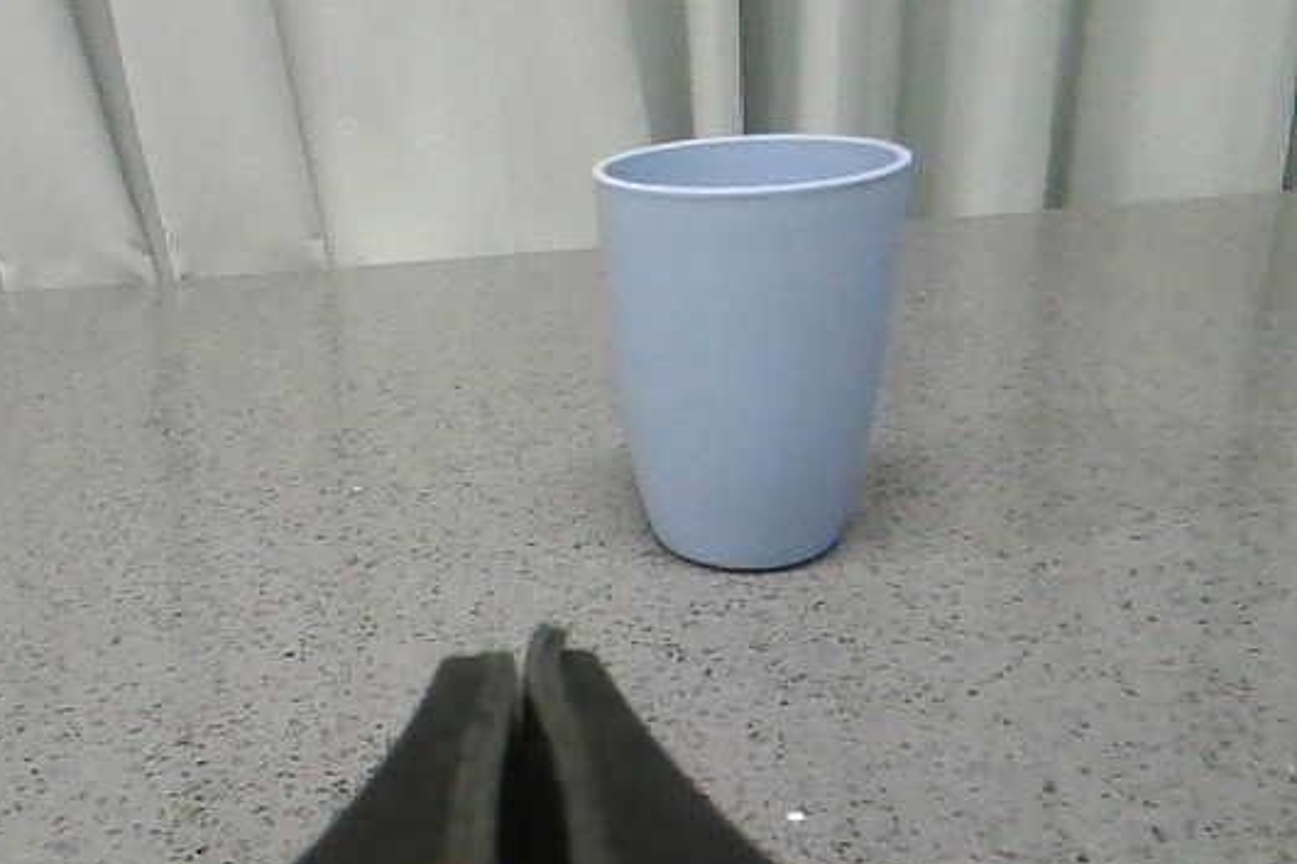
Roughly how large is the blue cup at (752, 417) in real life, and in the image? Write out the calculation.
Real size ≈ 12.2 cm
Edges: (752, 135), (752, 571)
Size in the image = 571 - 135 = 436 px
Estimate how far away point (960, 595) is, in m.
0.305
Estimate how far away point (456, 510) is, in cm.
37.3
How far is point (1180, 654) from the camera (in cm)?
27.5
